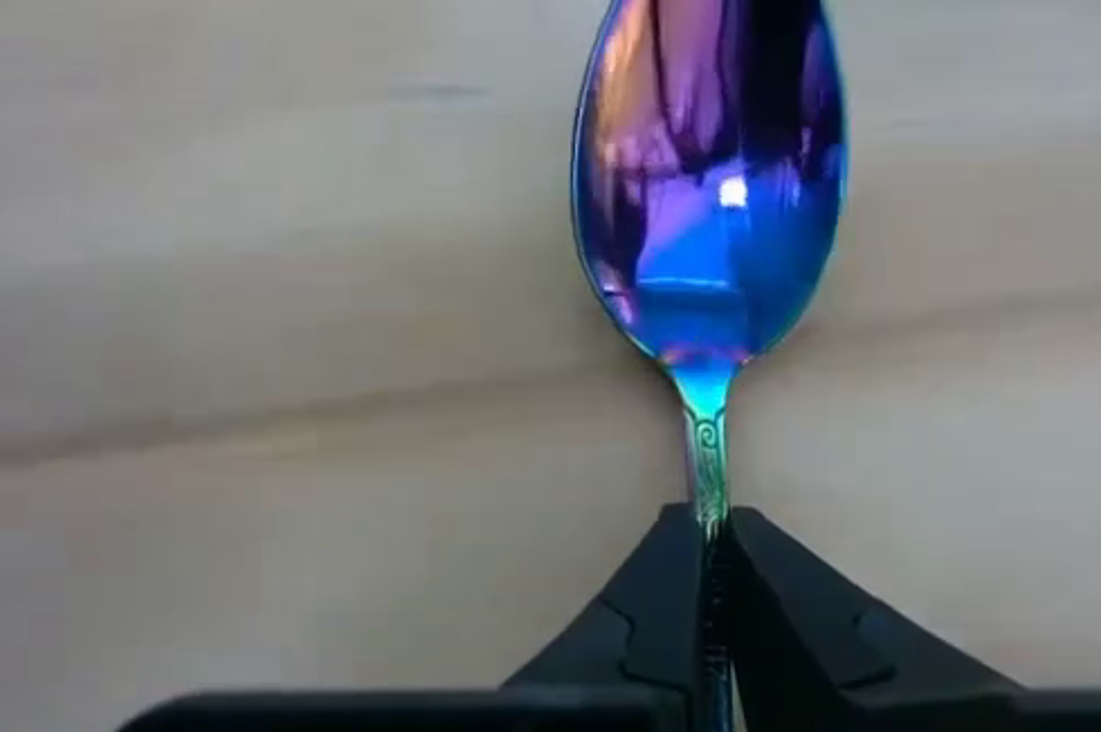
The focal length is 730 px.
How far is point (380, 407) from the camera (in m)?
0.12
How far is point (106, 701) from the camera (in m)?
0.11
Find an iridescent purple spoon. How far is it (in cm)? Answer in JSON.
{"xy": [708, 160], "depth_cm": 10.7}
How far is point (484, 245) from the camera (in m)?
0.12
